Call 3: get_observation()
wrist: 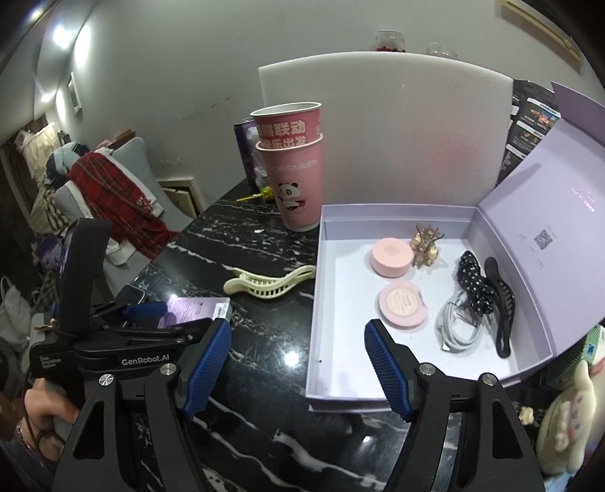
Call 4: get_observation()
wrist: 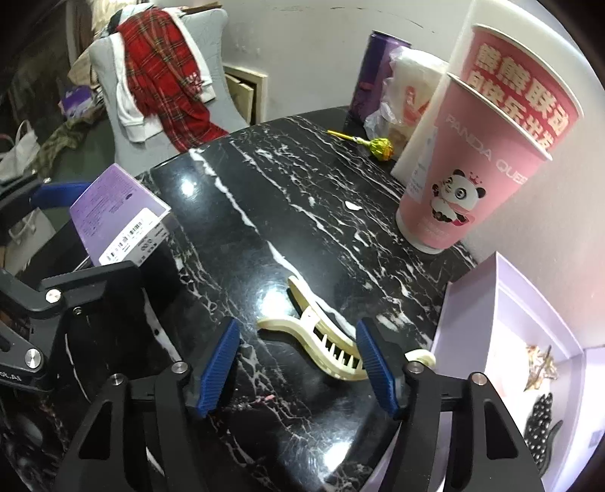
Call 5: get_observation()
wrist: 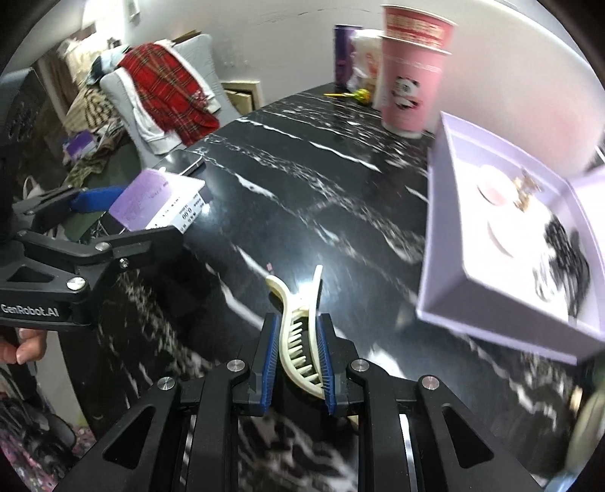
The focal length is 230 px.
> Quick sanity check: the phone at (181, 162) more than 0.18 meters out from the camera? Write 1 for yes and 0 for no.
1
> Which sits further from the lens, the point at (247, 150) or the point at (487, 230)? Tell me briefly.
Looks like the point at (247, 150).
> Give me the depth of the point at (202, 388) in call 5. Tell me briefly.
0.065 meters, roughly.
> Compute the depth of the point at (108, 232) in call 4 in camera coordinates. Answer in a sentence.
It's roughly 0.094 meters from the lens.
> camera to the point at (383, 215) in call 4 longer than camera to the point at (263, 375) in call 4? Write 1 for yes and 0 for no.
1
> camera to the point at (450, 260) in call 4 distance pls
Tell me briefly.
Depth: 0.181 meters.
